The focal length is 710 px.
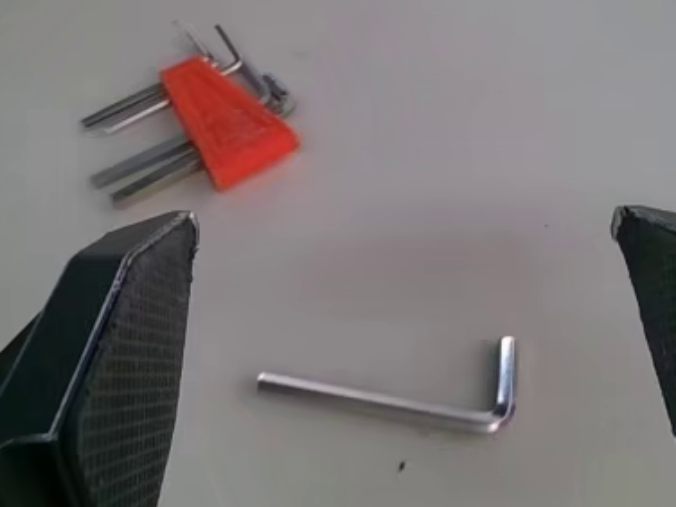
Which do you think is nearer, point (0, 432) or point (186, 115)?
point (0, 432)

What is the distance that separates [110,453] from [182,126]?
15.7 cm

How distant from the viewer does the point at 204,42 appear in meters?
0.23

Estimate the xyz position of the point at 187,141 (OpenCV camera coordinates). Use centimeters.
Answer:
(-4.5, -3.4, 20.9)

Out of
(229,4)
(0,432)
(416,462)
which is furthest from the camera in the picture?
(229,4)

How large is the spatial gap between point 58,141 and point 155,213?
0.04 m

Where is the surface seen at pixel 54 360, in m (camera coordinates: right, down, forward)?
(-0.025, 0.010, 0.064)

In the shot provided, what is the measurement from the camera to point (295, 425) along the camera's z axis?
177 millimetres

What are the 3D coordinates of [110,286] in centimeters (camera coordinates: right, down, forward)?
(-2.3, 0.3, 7.1)

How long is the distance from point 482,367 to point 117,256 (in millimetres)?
131

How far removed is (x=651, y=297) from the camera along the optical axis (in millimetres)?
95

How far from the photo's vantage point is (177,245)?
0.298 feet

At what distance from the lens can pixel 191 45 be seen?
227 millimetres

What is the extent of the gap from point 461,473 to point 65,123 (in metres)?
0.15

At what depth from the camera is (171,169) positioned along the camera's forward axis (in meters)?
0.20

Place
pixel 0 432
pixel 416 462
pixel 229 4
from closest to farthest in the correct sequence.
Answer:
pixel 0 432 → pixel 416 462 → pixel 229 4

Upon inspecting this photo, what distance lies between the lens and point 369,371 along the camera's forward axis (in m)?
0.19

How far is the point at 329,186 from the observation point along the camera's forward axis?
211 mm

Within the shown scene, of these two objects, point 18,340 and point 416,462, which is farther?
point 416,462

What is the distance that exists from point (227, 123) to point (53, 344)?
0.504 feet

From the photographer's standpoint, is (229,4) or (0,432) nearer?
(0,432)

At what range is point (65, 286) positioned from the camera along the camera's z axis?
7.1cm

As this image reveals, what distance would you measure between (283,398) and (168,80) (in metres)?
0.10
